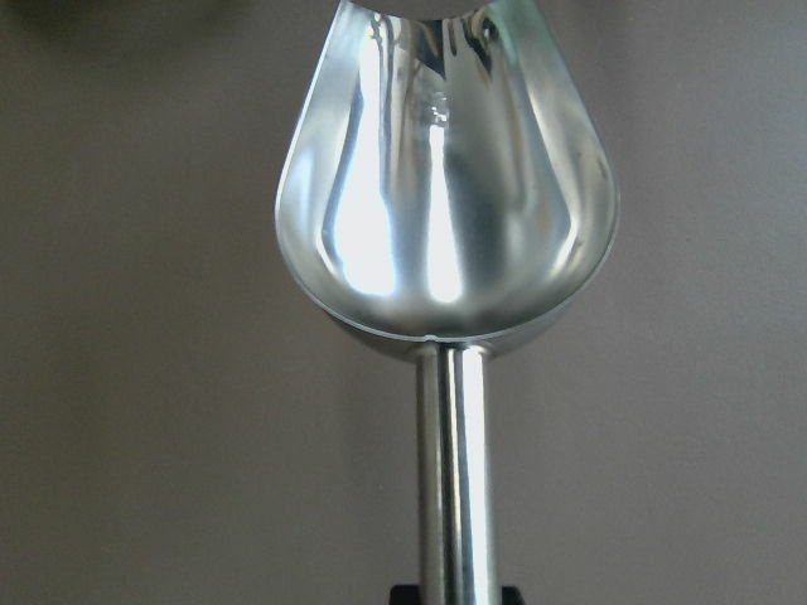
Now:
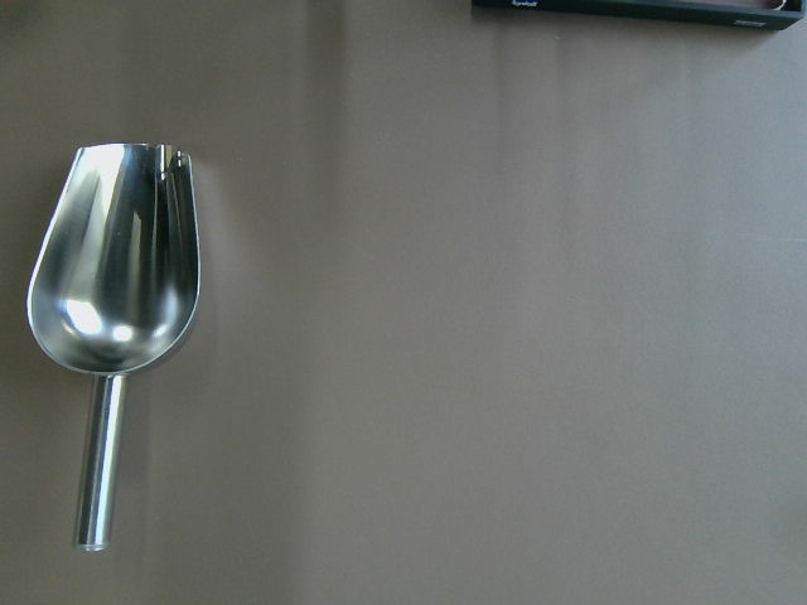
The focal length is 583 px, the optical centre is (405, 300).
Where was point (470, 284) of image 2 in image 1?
out of view
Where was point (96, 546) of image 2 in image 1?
out of view
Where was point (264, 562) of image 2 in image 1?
out of view
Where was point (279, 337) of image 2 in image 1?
[599, 349]
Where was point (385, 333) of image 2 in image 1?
[725, 324]
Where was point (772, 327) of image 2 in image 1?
out of view
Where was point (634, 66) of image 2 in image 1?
out of view
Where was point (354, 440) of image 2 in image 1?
[710, 457]
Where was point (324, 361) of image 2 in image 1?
[658, 369]
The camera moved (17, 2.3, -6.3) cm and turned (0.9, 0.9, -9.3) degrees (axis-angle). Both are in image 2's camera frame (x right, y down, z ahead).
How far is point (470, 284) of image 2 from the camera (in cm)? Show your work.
Match in image 1: out of view, so can't triangulate
Estimated depth ≈ 37.1 cm
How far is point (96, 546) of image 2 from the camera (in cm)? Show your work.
Match in image 1: out of view, so can't triangulate
Estimated depth ≈ 31.4 cm
